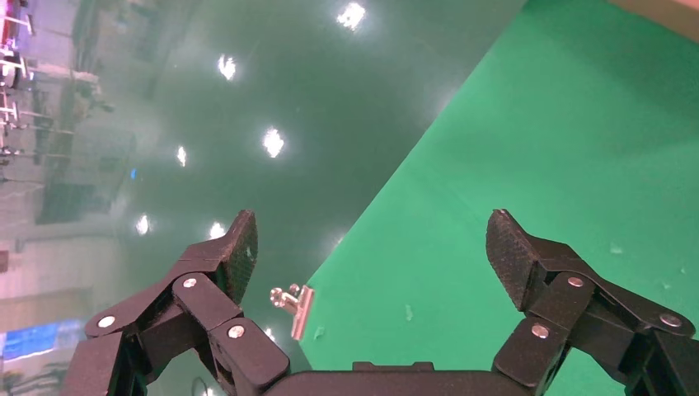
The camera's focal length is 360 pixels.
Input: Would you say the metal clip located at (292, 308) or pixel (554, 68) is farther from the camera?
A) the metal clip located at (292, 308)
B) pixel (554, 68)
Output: A) the metal clip located at (292, 308)
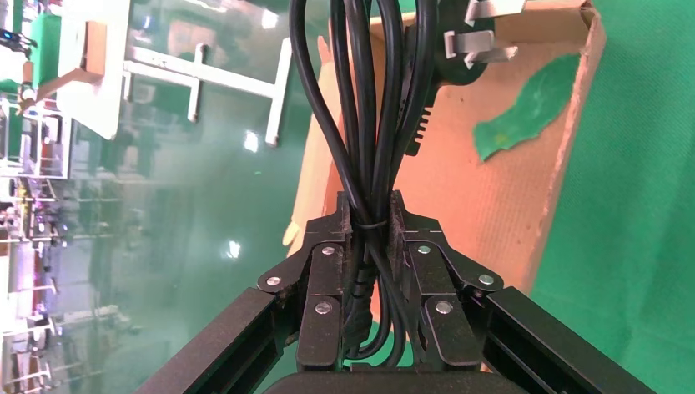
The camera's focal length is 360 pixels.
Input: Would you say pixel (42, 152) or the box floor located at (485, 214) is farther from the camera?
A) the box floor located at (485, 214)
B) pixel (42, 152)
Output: B) pixel (42, 152)
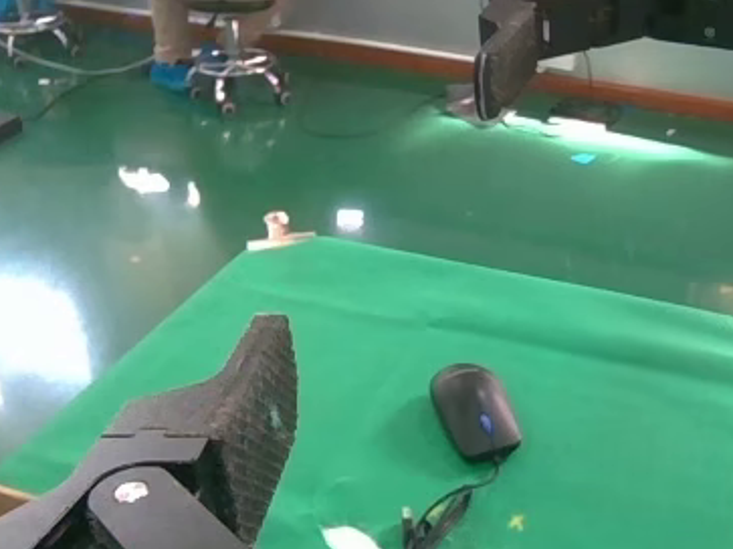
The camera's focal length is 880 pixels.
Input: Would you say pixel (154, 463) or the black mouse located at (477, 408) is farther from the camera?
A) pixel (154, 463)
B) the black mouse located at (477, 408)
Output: B) the black mouse located at (477, 408)
